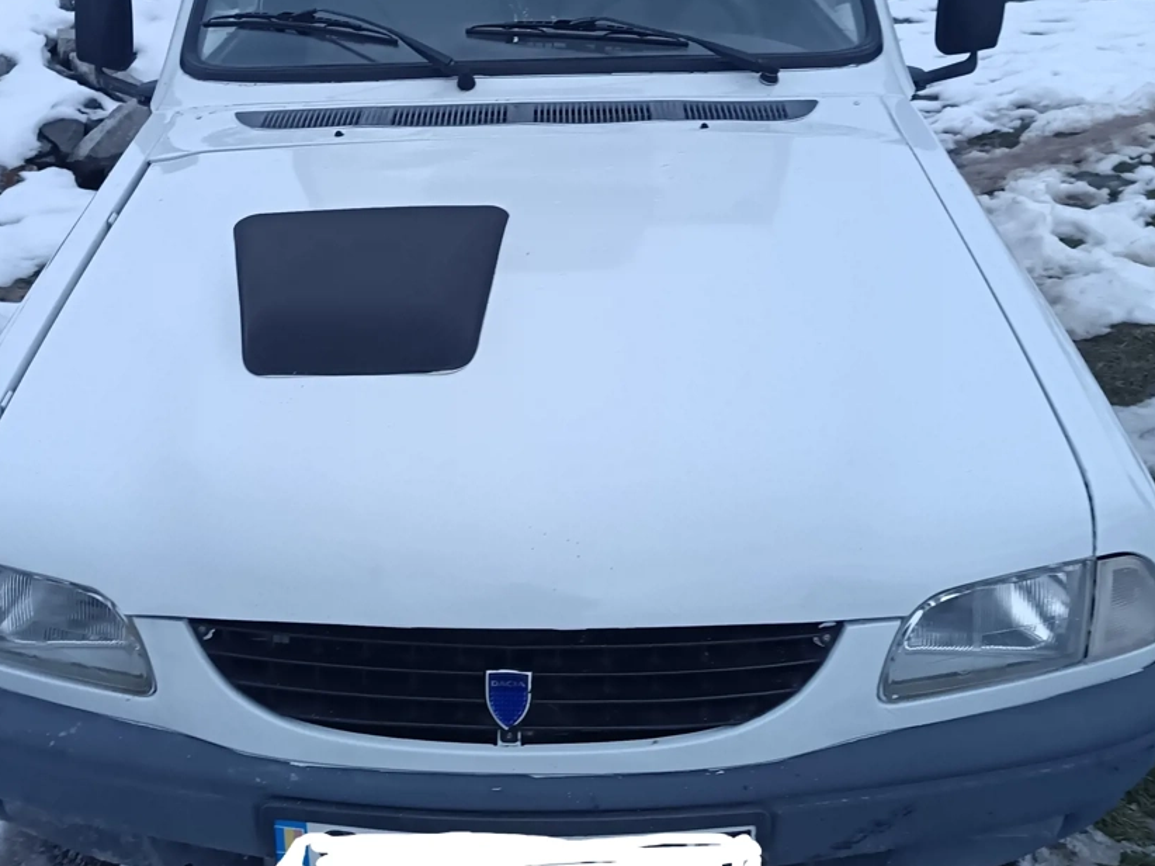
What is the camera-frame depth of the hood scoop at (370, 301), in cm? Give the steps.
Edges: (238, 292), (492, 285)
Physical size parallel to the image plane ≈ 35.3 cm
Apparent size = √((492 − 238)² + (292 − 285)²) = 254 px
Focal length ≈ 1300 px
Depth = focal length × physical size / apparent size = 1300 × 35.3 / 254 = 180.7 cm
